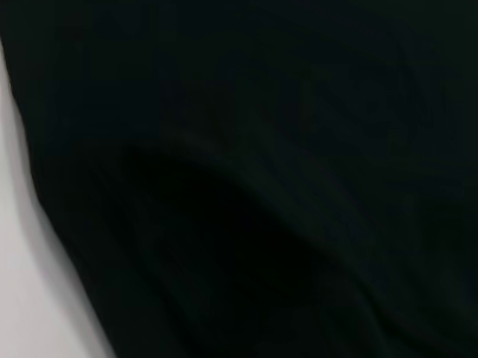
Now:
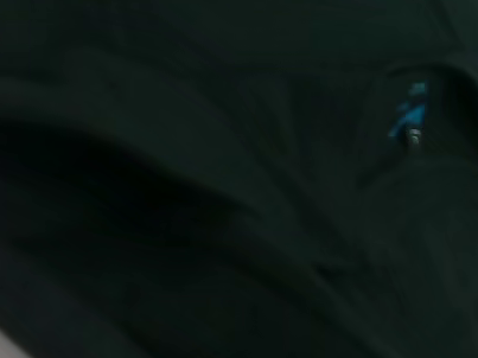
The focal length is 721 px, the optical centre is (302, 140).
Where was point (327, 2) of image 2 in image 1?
out of view
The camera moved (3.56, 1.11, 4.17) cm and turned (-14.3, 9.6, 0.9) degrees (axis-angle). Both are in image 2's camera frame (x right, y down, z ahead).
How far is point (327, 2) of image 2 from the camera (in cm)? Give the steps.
Same point in image 1: out of view, so can't triangulate
Depth ≈ 37.4 cm
